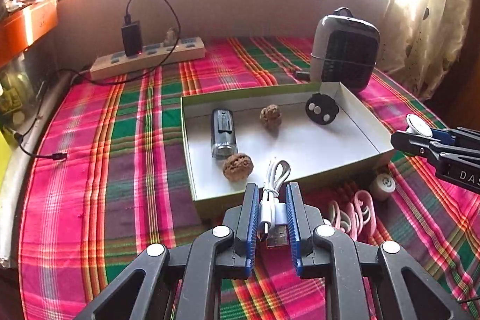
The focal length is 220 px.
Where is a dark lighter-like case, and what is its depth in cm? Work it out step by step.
Location: (222, 132)
Edge pixels: (212, 134), (234, 134)
Size in pixels = 234 - 212 = 22 px
Real size ≈ 2.4 cm
Depth = focal length · real size / size in pixels = 220 · 2.4 / 22 = 24.0 cm
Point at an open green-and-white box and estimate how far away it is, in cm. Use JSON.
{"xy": [362, 120], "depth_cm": 29.2}
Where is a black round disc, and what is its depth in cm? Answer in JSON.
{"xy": [321, 109], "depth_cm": 28.7}
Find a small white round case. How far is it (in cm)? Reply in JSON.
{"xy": [383, 184], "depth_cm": 20.6}
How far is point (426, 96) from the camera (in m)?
0.732
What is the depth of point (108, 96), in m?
0.287
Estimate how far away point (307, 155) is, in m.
0.249
